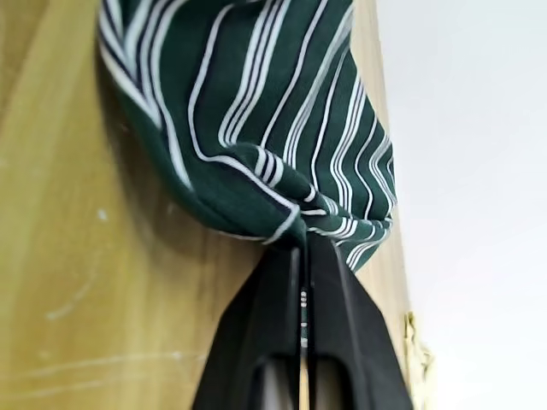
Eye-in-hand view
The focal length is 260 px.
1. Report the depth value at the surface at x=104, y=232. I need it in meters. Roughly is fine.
0.07
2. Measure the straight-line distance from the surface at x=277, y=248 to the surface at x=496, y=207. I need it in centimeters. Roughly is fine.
63
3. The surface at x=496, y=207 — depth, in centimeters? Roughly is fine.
53
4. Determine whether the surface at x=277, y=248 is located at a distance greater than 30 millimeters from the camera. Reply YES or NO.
YES
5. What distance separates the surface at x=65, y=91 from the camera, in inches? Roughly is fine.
3
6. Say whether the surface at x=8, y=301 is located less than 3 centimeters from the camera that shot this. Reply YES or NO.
NO
